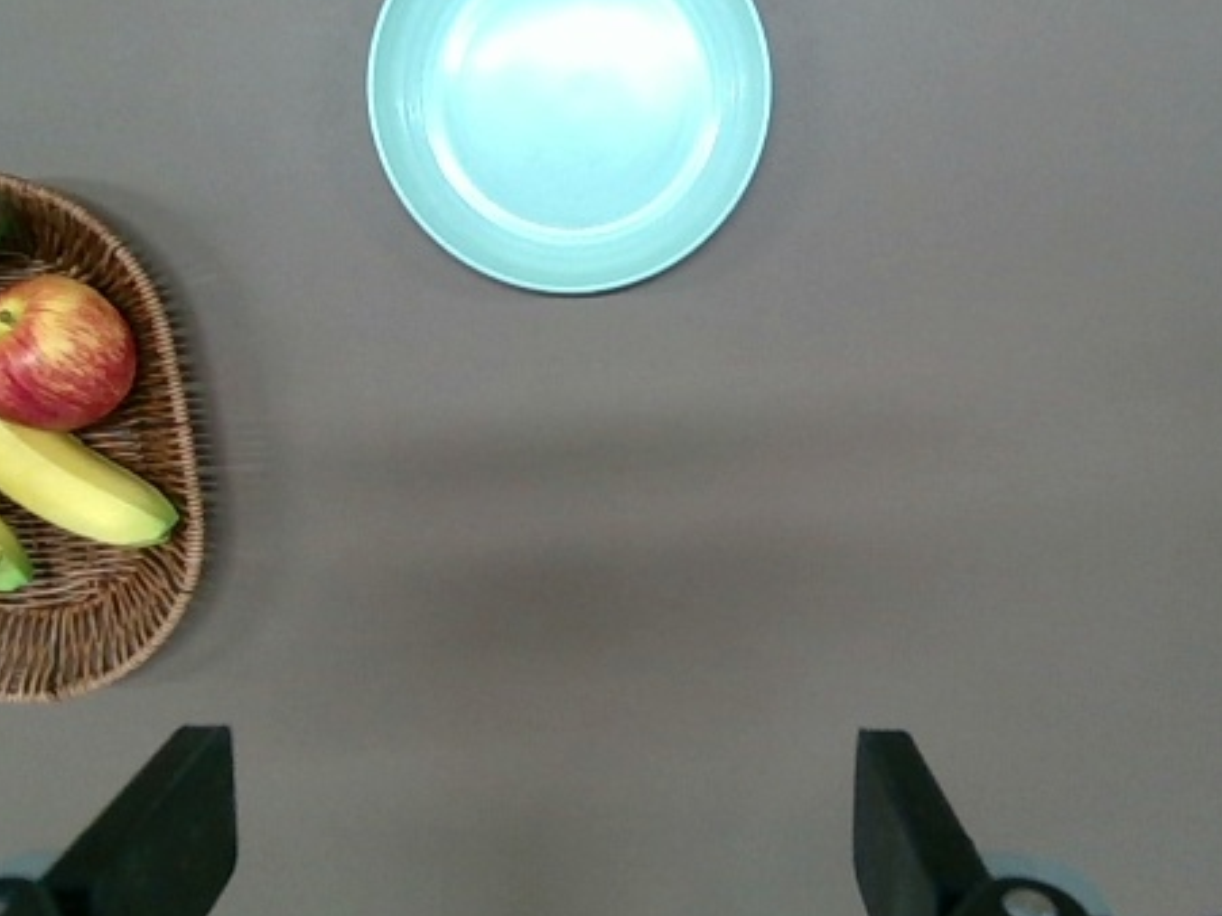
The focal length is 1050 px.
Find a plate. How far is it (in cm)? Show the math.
Position in the image: (567, 71)
Endpoints: (369, 86), (768, 86)
Size in pixels = 768 - 369 = 399 px
True size ≈ 19.6 cm
Distance = focal length · true size / size in pixels = 1050 · 19.6 / 399 = 51.6 cm
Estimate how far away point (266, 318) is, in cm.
55.6
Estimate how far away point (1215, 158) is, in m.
0.543
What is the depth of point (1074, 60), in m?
0.536
